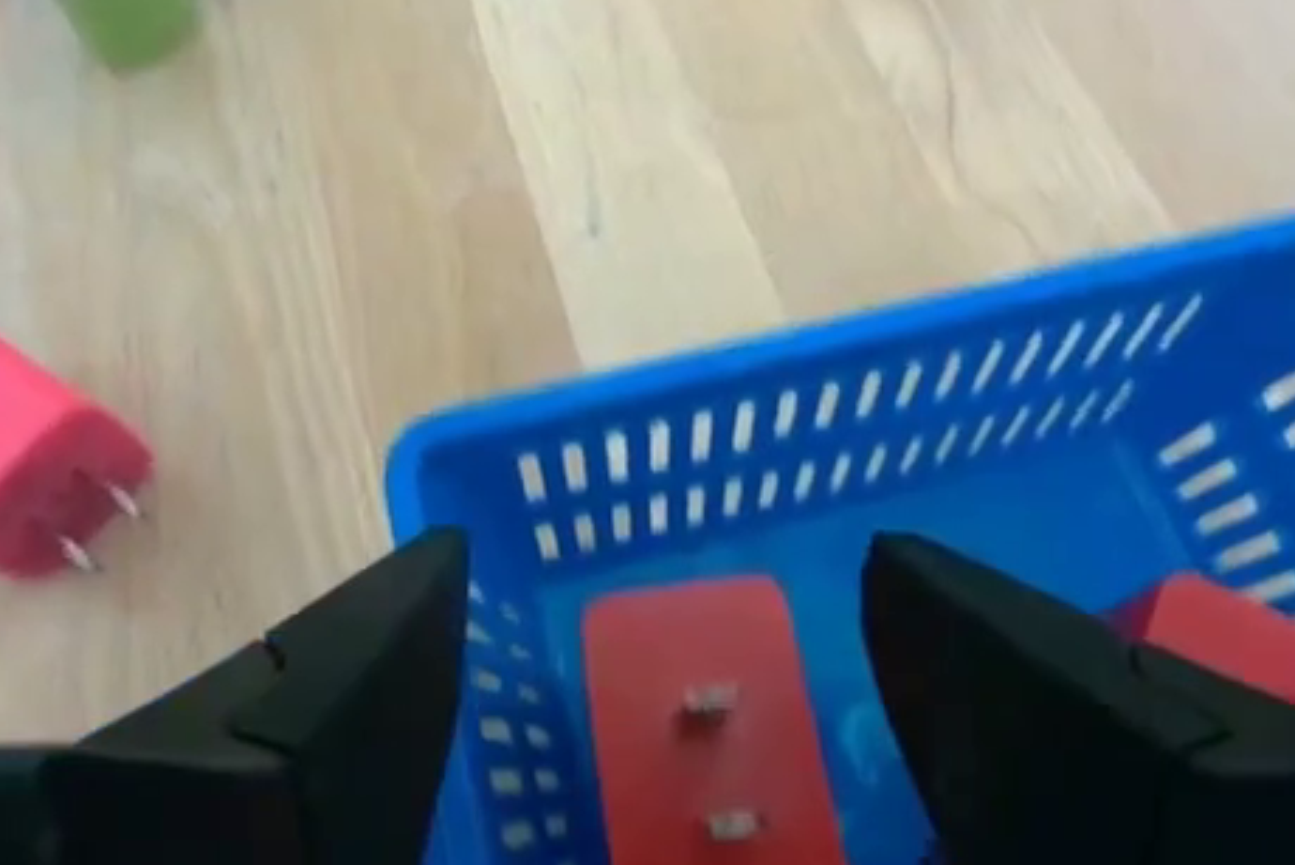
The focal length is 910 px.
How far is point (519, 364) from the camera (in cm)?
19.7
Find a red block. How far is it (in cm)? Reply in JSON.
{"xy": [685, 638], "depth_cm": 11.6}
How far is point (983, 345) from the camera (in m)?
0.141
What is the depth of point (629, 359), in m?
0.197
